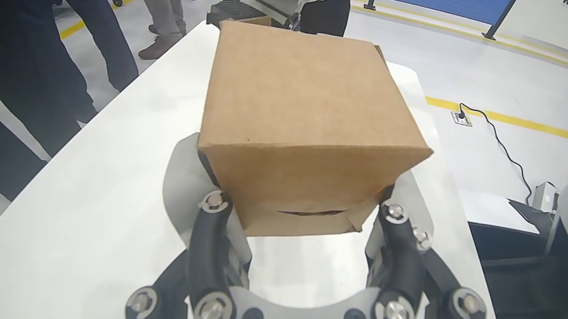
width of the cardboard at (308, 127):
8 cm
lens-to-cardboard at (308, 127) distance:
8 cm
